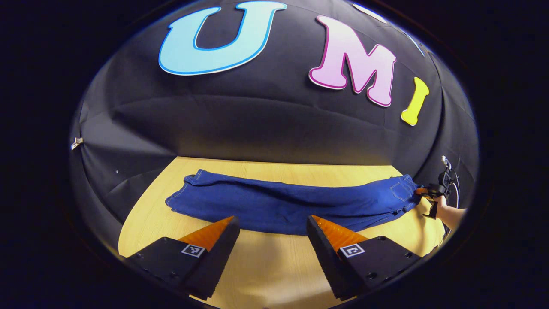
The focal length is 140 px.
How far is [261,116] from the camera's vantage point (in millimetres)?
351

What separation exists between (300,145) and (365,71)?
0.36m

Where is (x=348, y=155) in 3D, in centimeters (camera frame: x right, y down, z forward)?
(29.8, -0.7, 48.8)

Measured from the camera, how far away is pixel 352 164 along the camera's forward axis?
1.759ft

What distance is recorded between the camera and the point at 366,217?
287 millimetres

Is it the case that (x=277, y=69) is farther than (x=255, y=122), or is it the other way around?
(x=255, y=122)

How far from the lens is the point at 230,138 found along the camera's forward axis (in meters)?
0.40

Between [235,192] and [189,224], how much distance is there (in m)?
0.17

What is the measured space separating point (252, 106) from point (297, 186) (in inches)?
10.99

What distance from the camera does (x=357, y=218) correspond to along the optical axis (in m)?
0.29

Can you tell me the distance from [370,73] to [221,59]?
1.342 ft

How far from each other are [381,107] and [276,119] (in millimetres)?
378

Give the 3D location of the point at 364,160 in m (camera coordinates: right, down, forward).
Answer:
(0.415, 0.019, 0.525)

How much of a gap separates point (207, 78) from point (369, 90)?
458mm

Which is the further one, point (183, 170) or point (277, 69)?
point (183, 170)

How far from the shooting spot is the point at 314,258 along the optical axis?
0.652 ft

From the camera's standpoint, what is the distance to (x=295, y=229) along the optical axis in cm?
26.3

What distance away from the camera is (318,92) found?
1.006ft

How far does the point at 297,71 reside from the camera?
26.5cm

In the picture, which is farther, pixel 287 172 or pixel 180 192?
pixel 287 172

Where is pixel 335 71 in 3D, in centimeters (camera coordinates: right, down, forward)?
(16.0, -25.0, 26.4)
